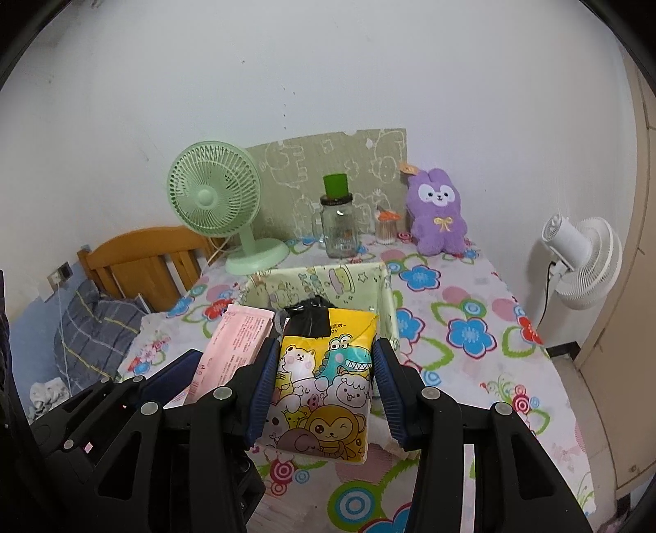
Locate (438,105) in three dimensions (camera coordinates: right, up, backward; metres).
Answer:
(0.280, 0.438, -0.473)

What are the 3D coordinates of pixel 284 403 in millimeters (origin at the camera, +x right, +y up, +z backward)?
(-18, -52, -98)

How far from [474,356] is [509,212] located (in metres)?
0.544

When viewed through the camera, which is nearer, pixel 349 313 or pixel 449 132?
pixel 349 313

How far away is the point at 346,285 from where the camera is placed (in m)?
0.360

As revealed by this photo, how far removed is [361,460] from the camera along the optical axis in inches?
3.33

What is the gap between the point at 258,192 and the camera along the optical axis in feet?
1.537

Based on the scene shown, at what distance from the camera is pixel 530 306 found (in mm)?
740

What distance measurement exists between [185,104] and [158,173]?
0.812 feet

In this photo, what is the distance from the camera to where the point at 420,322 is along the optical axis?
0.370m

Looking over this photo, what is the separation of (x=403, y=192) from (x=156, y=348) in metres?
0.676

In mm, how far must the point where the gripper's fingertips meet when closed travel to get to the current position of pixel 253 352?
43

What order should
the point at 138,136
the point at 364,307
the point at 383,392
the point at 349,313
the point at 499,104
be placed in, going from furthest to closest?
the point at 138,136 → the point at 499,104 → the point at 364,307 → the point at 349,313 → the point at 383,392

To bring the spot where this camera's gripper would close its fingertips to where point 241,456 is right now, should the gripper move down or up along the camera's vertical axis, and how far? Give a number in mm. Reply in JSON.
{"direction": "down", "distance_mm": 21}

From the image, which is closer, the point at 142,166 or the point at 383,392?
the point at 383,392

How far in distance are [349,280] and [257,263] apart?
1.012 ft

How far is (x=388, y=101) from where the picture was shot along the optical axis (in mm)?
490

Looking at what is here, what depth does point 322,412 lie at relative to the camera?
0.094m

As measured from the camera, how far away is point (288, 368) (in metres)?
0.107

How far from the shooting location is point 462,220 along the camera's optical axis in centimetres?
51.5

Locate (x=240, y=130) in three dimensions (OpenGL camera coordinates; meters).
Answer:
(-0.229, 0.404, -0.565)

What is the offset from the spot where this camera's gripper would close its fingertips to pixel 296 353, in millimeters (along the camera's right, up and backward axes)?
(-14, 4, 18)

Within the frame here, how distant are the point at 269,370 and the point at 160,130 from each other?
0.847 meters

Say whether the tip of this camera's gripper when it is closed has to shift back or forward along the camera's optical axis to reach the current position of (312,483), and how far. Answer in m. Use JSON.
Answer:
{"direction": "forward", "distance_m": 0.065}

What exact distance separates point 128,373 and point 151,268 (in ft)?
2.024

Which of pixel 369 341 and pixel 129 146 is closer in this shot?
pixel 369 341

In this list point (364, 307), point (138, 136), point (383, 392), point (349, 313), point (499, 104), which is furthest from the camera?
point (138, 136)
